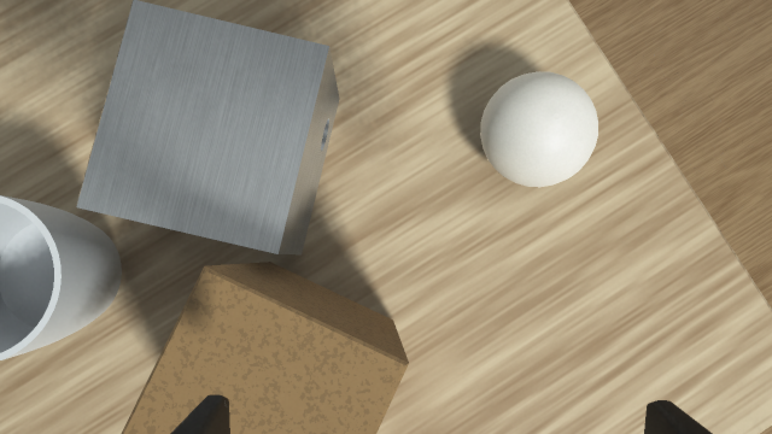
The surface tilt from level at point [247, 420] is 0°.
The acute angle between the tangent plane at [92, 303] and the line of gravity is 4°.
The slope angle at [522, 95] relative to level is 39°.
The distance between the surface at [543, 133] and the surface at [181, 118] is 121 mm.
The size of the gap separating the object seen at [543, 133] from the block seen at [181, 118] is 58 mm.
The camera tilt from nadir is 4°.
